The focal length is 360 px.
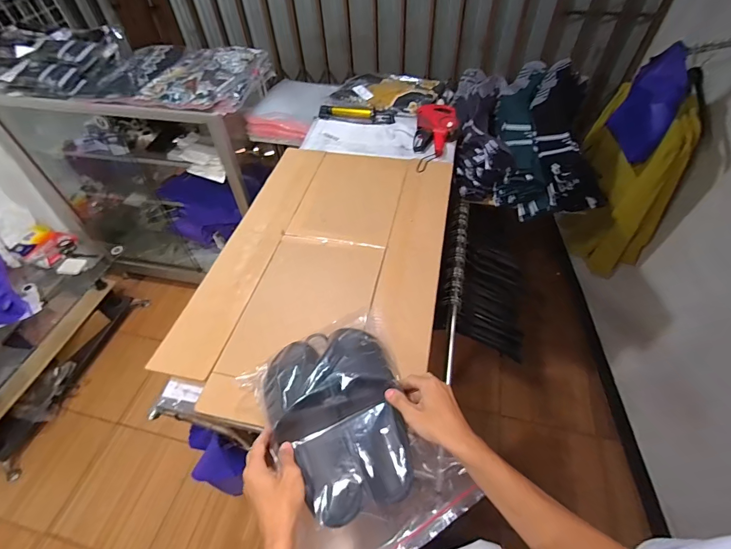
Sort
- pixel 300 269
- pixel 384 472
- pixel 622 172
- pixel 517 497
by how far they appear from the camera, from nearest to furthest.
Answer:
pixel 517 497, pixel 384 472, pixel 300 269, pixel 622 172

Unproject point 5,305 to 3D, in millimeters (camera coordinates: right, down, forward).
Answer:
(-1406, 121, 1432)

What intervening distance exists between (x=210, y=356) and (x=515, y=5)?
2.005 meters

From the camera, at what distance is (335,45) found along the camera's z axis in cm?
201.8

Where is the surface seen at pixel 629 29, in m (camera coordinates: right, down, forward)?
(1.181, -1.095, 1.600)

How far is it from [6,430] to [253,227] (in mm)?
1433

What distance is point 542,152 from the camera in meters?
1.081

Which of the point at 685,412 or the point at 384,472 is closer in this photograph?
the point at 384,472

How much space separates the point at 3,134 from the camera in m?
1.400

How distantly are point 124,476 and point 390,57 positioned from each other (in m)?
2.315

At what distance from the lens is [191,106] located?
1122 millimetres

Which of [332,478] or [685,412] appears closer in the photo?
[332,478]

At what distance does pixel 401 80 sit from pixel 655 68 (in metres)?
0.798

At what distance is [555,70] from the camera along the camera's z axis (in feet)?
3.712

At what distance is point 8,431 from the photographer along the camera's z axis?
1.433 m

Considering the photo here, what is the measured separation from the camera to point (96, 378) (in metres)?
1.618

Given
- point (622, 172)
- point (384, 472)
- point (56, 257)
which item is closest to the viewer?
point (384, 472)

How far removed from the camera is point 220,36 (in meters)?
2.164

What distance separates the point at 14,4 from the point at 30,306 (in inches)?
47.44

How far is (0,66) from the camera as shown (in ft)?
3.936

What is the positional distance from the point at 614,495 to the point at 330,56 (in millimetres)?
2420

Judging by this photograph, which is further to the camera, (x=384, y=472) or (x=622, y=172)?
(x=622, y=172)

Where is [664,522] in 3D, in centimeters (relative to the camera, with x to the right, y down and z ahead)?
(101.1, 83.7, 123.2)
